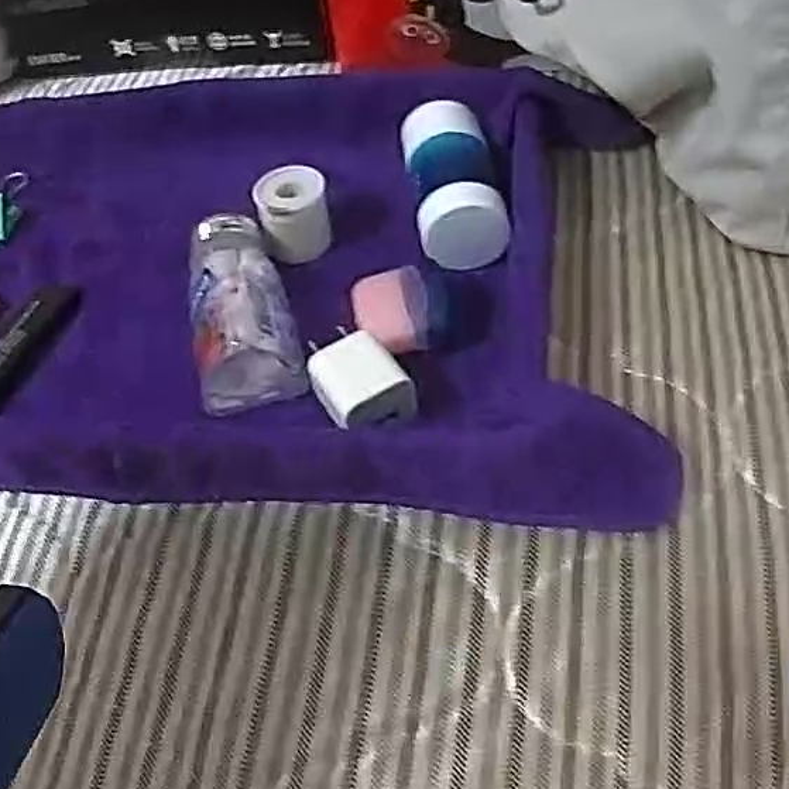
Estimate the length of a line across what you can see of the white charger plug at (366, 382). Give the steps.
Physical span: about 2.9 cm
Edges: (324, 410), (398, 362)
Span in pixels = sqrt((398 - 324)^2 + (410 - 362)^2) = 88 px
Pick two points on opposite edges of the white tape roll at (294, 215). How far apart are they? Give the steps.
Physical span: about 4.2 cm
Edges: (288, 165), (295, 264)
Span in pixels = sqrt((295 - 288)^2 + (264 - 165)^2) = 99 px
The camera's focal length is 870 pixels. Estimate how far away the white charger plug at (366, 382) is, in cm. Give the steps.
Depth = focal length * physical span / span in pixels = 870 * 2.9 / 88 = 28.7 cm
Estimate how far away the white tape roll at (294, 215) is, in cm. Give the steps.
Depth = focal length * physical span / span in pixels = 870 * 4.2 / 99 = 36.9 cm
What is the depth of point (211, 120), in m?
0.412
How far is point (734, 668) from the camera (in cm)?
24.4
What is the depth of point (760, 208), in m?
0.335
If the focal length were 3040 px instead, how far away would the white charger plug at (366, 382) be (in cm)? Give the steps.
Depth = focal length * physical span / span in pixels = 3040 * 2.9 / 88 = 100.2 cm
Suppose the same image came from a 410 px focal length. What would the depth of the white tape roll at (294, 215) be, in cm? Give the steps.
Depth = focal length * physical span / span in pixels = 410 * 4.2 / 99 = 17.4 cm
